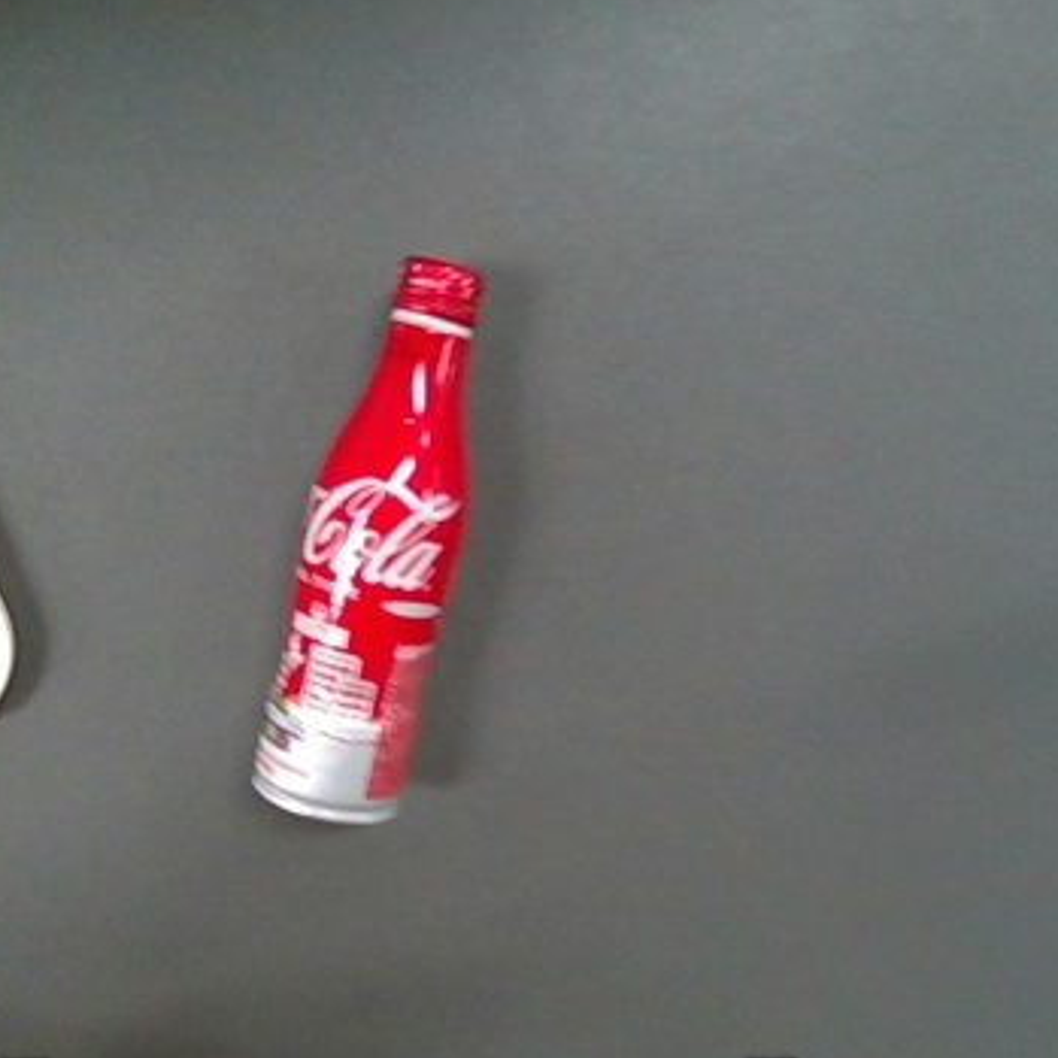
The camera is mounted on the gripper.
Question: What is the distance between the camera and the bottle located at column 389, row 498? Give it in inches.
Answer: Depth: 14.6 inches.

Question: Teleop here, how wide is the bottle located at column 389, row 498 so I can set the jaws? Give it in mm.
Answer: Somewhere near 49 millimeters.

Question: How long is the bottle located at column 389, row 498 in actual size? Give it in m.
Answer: Approximately 0.184 meters.

